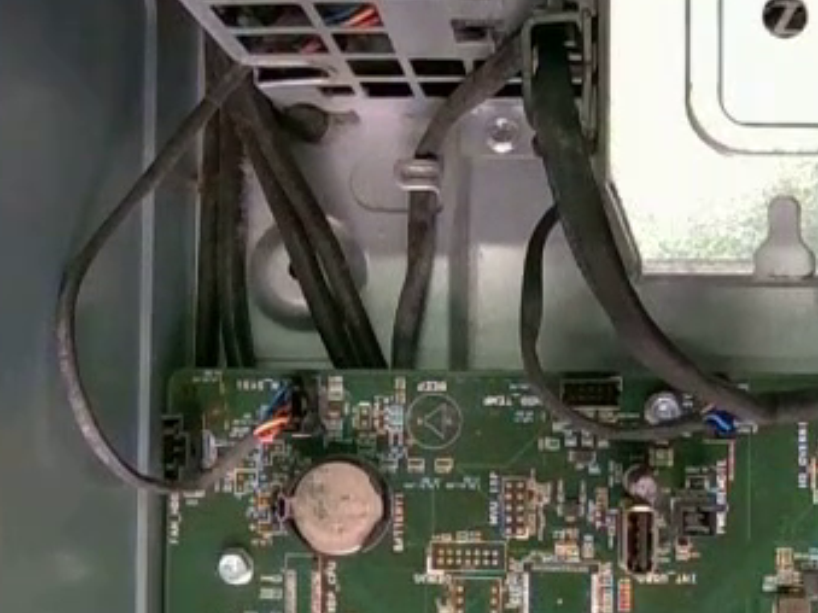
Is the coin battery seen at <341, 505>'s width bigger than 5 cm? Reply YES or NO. NO.
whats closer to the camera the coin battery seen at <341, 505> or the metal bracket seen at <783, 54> The metal bracket.
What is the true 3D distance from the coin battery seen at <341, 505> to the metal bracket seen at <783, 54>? Roughly 12.8 cm.
